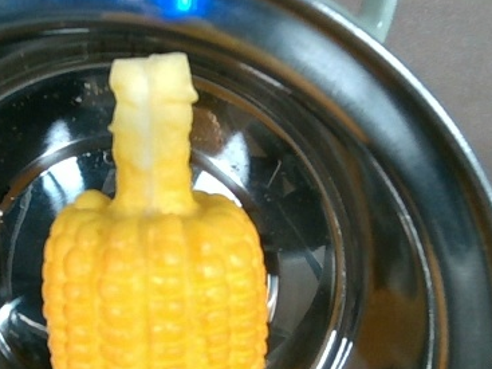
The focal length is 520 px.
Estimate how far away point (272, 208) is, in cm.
21.6
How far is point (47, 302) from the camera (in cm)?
11.3
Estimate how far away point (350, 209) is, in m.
0.185
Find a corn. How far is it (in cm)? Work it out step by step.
Position in the image: (153, 271)
Edges: (45, 303), (266, 296)
Size in pixels = √((266 - 45)² + (303 - 296)²) = 221 px
Actual size ≈ 4.8 cm
Distance from the camera = focal length × actual size / size in pixels = 520 × 4.8 / 221 = 11.3 cm
